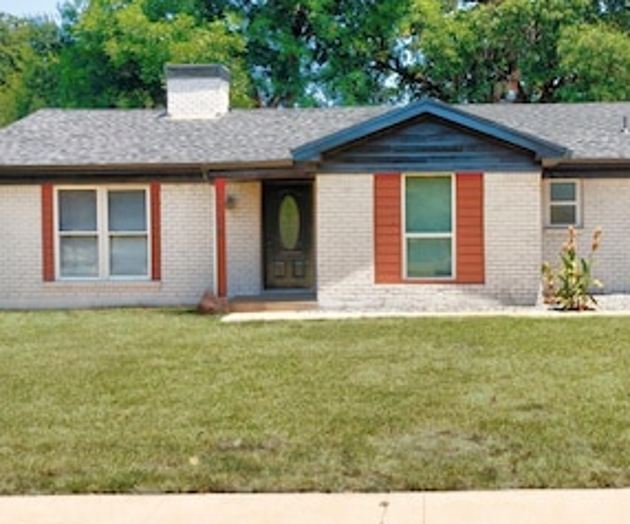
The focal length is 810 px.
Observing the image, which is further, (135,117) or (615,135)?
(135,117)

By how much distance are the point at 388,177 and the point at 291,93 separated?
1804 centimetres

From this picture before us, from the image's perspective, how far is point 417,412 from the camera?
22.4 ft

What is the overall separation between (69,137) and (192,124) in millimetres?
2585

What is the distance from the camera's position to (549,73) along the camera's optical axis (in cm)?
3100

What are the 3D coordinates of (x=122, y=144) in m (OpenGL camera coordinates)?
(-3.88, 2.44, -17.17)

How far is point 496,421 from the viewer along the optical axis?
642cm

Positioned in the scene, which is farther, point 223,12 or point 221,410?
point 223,12

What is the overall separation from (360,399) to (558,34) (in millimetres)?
26293

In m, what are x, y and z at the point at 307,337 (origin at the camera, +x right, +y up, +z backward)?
(-0.07, -1.03, -11.23)

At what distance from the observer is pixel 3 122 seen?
126 ft

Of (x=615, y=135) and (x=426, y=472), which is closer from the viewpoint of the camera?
(x=426, y=472)

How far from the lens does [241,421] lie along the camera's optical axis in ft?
22.4

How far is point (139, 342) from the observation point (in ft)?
37.2

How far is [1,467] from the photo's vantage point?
19.1 feet

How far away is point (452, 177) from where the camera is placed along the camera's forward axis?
563 inches

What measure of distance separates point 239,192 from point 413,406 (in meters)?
9.84

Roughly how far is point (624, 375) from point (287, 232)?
392 inches

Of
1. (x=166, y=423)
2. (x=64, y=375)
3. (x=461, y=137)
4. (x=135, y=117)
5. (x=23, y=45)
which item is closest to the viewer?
(x=166, y=423)

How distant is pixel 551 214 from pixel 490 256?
2.18 meters

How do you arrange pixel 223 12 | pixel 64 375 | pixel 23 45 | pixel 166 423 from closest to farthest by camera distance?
1. pixel 166 423
2. pixel 64 375
3. pixel 223 12
4. pixel 23 45

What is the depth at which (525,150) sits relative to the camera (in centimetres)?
1387

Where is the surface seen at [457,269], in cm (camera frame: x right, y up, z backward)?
(258, -13, -1440)
